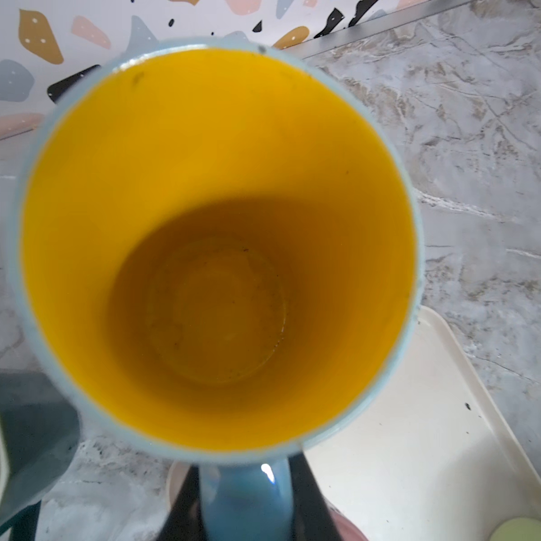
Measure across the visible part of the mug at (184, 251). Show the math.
Physical size ≈ 7.9 cm
Opposite edges: (30, 151), (384, 380)
Size in pixels = sqrt((384 - 30)^2 + (380 - 151)^2) = 422 px
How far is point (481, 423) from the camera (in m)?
0.27
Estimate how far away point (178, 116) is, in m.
0.08
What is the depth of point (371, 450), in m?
0.25
